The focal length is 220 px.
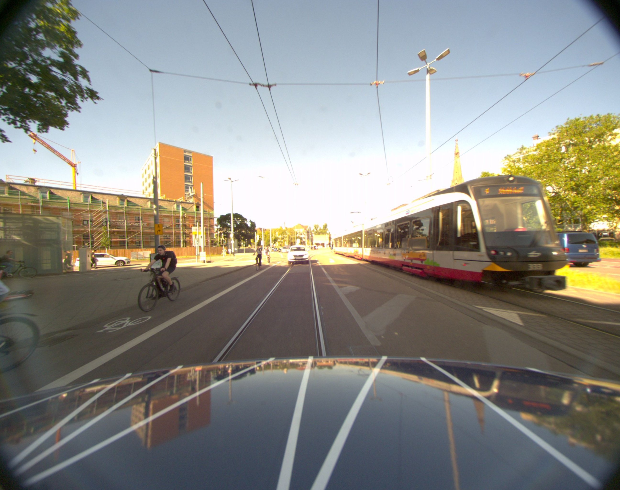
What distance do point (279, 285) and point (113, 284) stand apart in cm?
816

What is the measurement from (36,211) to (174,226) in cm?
2092

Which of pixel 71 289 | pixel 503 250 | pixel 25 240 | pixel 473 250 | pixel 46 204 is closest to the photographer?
pixel 503 250

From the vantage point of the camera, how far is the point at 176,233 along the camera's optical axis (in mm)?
53059

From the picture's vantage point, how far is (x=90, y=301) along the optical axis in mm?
7361

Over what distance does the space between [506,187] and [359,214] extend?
2114cm

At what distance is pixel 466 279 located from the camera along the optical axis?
6.28 meters

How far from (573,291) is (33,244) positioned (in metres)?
26.0

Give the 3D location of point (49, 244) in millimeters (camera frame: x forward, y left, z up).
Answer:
(14997, 18007, 209)

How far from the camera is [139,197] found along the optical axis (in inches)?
1981

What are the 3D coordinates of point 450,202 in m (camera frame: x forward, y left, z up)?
(6.80, -4.35, 1.39)

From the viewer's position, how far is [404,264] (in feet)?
33.7

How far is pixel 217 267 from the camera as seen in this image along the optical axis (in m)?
17.6

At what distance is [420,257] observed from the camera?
8.61m

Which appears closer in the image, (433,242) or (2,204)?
(433,242)

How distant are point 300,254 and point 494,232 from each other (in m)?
14.3

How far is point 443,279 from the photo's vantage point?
714 cm

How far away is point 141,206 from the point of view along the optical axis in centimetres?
4743

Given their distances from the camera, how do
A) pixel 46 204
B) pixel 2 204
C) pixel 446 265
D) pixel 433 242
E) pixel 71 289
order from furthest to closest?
pixel 46 204 → pixel 2 204 → pixel 71 289 → pixel 433 242 → pixel 446 265

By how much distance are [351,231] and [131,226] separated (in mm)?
49381

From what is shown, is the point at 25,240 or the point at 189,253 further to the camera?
the point at 189,253

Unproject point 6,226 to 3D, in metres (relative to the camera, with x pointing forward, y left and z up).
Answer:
(13.86, 19.39, 1.33)

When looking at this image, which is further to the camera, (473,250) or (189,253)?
(189,253)
